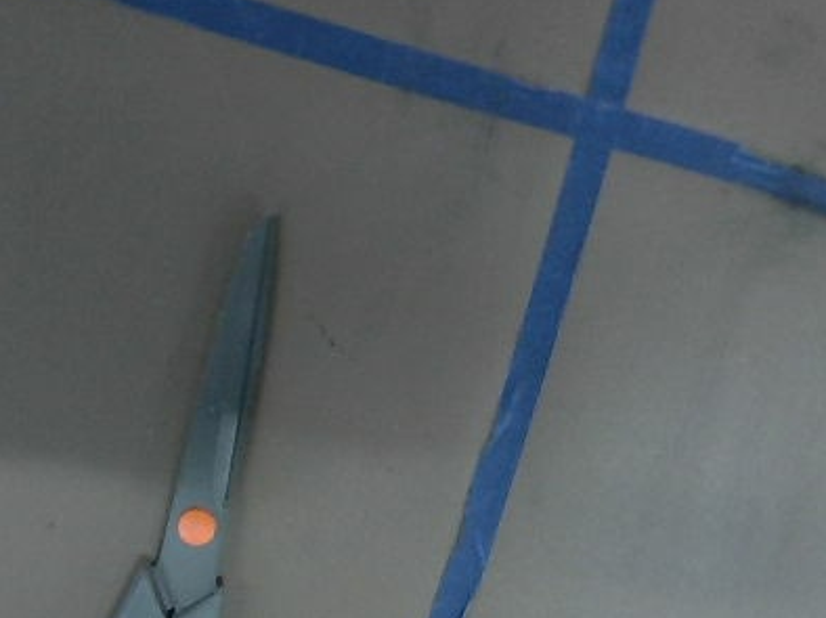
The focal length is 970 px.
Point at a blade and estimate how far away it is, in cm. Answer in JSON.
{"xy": [219, 430], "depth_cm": 23.9}
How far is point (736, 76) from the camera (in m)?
0.233
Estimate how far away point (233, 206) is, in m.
0.233
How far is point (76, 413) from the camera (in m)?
0.239
